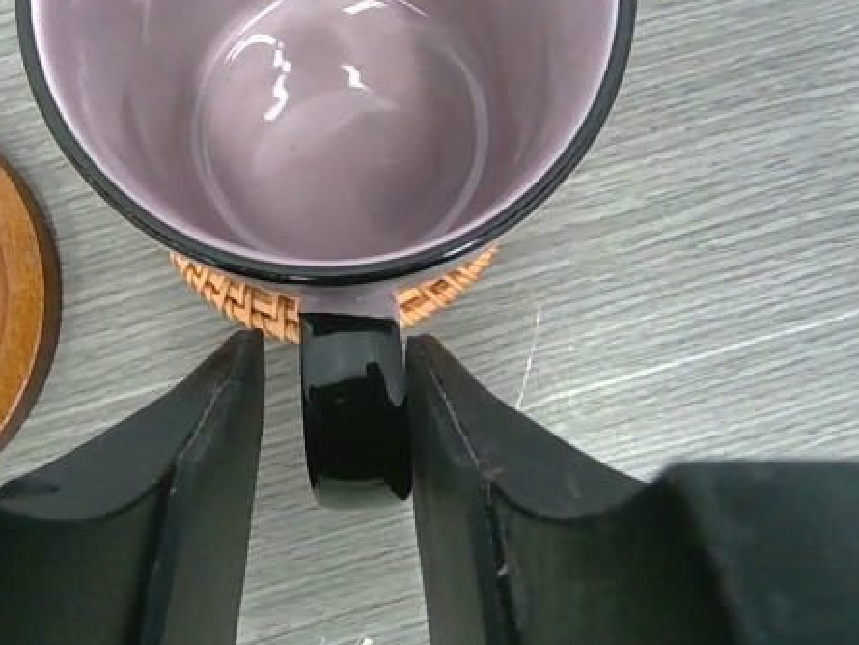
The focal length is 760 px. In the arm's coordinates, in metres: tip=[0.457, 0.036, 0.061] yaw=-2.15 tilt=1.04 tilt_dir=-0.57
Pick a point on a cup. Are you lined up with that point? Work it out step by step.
Cup: pixel (325, 18)
Spot straight below the gripper: (331, 350)
Offset right in the image ≈ -0.001 m
Offset up in the image ≈ 0.073 m
Image right, in the arm's axes = (cos(yaw), sin(yaw)) = (cos(-2.15), sin(-2.15)) = (-0.547, -0.837)
Image up, in the arm's axes = (-sin(yaw), cos(yaw)) = (0.837, -0.547)
Move = offset right × image right + offset up × image up = -0.001 × (-0.547, -0.837) + 0.073 × (0.837, -0.547) = (0.062, -0.039) m
Target = tip + move = (0.457, 0.036) + (0.062, -0.039) = (0.519, -0.003) m
Length of the move = √(0.062² + (-0.039)²) = 0.073 m
Lined up (within 0.02 m)? 0.073 ≥ 0.02, so no
